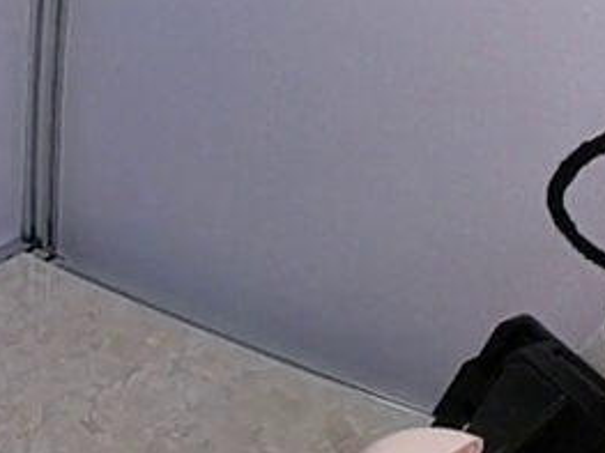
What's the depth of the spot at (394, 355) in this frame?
31.1 in
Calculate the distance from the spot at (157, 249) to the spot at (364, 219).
9.7 in
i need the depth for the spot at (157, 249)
34.4 in
